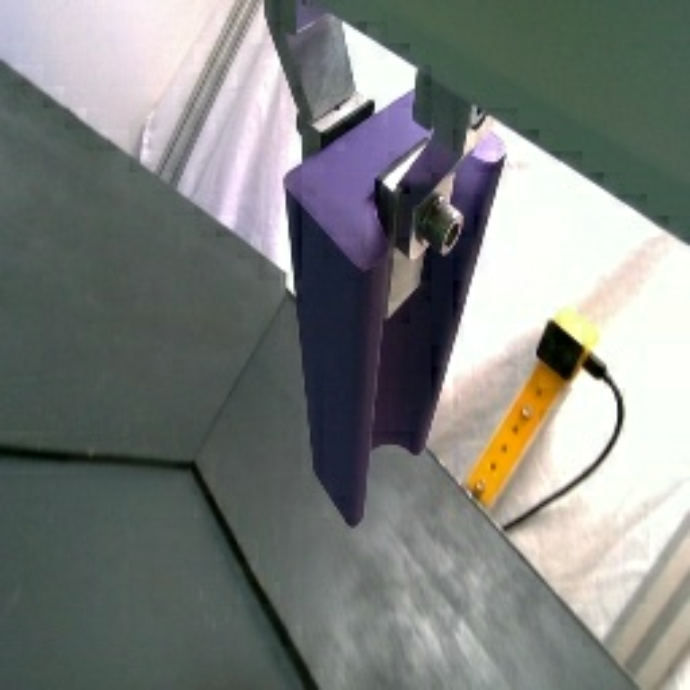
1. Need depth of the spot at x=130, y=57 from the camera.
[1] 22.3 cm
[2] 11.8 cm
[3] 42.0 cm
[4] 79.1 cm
4
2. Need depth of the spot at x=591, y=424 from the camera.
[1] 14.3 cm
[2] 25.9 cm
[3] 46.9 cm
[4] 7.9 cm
3
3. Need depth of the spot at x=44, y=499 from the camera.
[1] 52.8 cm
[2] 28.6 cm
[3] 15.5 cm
2
